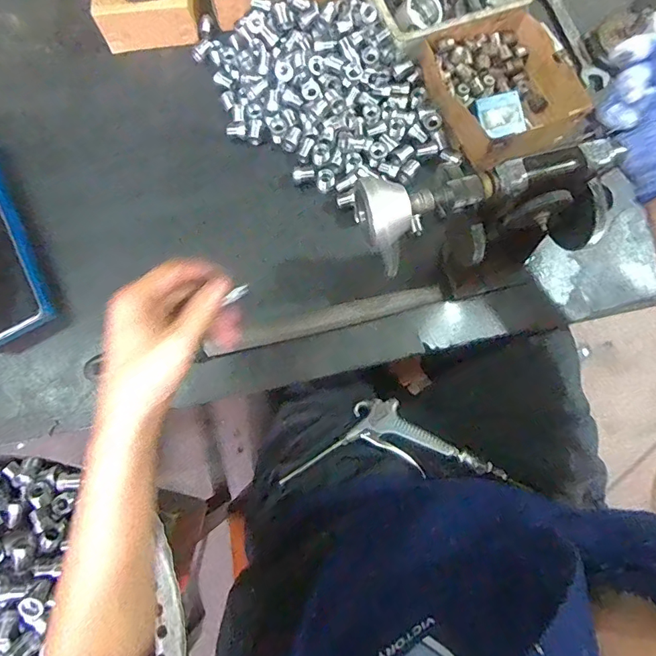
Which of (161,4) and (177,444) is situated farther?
(177,444)

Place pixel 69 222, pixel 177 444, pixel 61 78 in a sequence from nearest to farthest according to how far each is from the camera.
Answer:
pixel 69 222, pixel 61 78, pixel 177 444

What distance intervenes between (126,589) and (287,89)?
1.640 ft

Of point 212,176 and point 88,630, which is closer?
point 88,630

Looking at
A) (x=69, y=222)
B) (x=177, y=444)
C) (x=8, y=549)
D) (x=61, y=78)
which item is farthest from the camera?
(x=177, y=444)

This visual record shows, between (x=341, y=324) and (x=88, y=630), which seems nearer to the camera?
(x=88, y=630)

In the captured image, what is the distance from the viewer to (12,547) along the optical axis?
415mm

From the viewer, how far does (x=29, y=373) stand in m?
0.447

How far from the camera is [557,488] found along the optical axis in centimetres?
51.8

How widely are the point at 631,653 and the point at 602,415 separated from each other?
1.015m

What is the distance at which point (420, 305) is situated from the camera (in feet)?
1.554

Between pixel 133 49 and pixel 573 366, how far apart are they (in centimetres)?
67.4

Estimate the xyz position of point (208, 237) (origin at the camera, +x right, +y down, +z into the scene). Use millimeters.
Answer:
(-131, -99, 472)

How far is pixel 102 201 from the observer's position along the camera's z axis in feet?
1.592

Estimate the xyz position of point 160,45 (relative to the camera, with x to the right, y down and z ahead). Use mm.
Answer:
(-220, -371, 546)

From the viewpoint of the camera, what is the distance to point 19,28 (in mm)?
554

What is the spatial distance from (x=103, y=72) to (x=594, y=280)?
2.122ft

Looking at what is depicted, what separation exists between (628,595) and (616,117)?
34.9 cm

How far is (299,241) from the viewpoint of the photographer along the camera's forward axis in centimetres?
48.4

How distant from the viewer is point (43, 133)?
20.32 inches

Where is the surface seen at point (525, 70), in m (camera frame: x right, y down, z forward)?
(0.238, -0.313, 0.530)

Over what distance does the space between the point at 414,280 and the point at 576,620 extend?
0.333m

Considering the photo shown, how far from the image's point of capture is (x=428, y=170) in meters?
0.501
